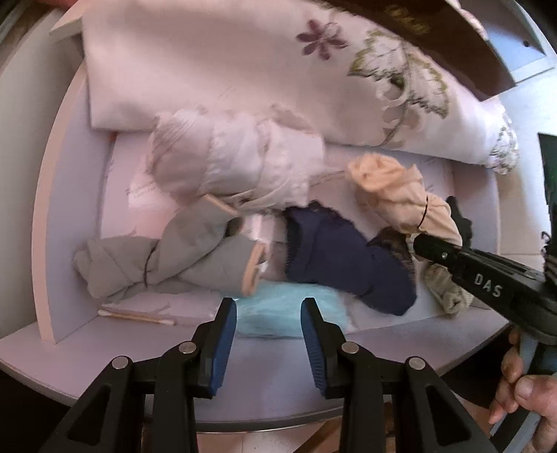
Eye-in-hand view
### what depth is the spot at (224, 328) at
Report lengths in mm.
84

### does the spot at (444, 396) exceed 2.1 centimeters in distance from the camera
Yes

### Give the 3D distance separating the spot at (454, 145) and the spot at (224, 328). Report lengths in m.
0.26

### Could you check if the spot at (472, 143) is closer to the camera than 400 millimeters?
Yes

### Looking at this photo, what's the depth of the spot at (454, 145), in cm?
20

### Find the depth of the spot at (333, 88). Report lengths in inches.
7

